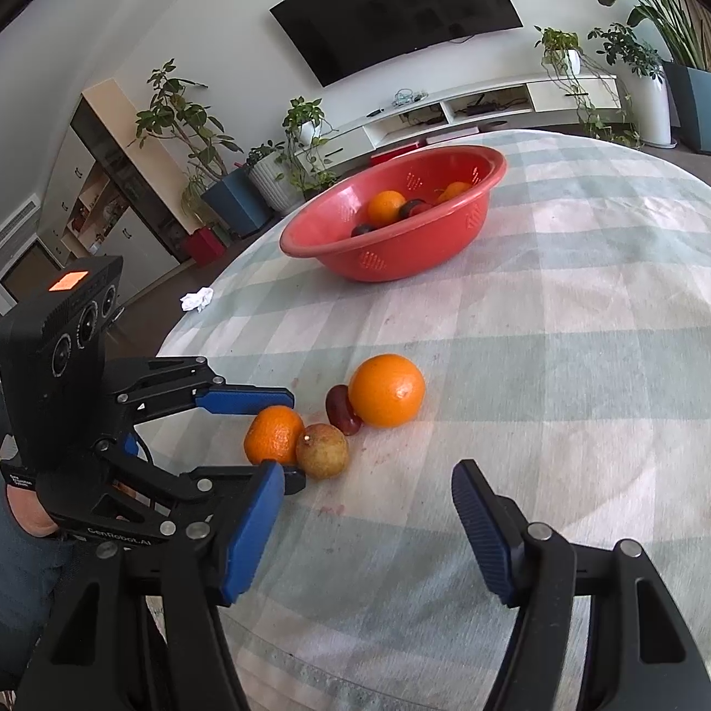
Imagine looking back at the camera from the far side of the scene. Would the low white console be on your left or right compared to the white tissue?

left

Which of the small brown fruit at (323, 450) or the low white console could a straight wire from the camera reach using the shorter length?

the small brown fruit

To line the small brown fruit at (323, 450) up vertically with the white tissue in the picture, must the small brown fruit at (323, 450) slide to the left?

yes

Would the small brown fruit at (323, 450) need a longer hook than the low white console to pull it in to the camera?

no

